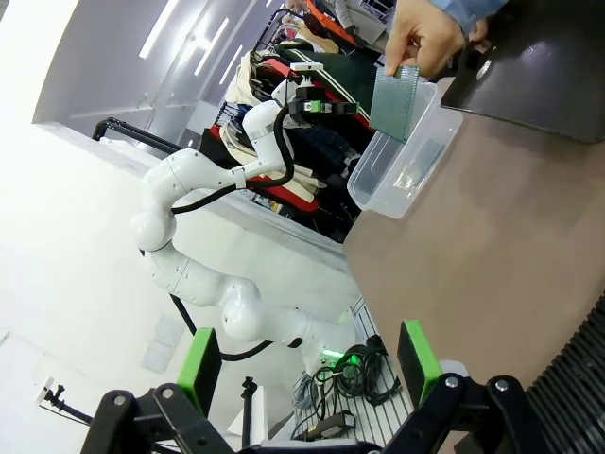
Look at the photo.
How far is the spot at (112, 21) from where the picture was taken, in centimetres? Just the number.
184.1

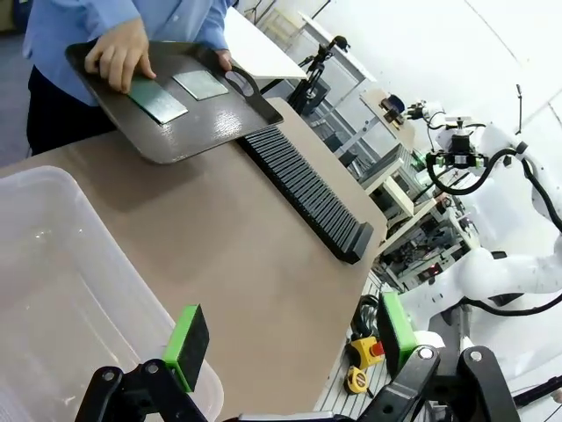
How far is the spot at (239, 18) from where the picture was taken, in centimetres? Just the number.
144.9

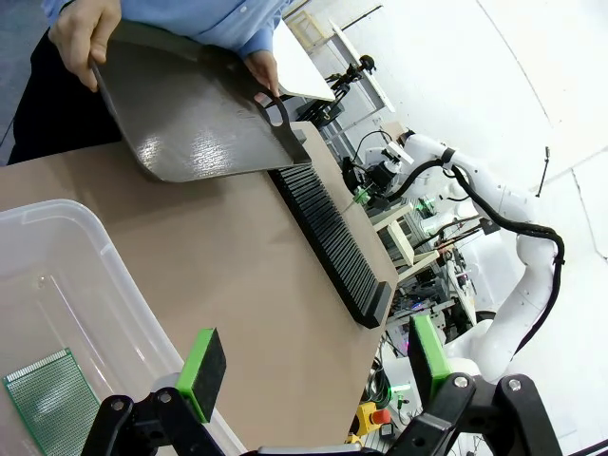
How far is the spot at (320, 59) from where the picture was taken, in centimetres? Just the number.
380.3

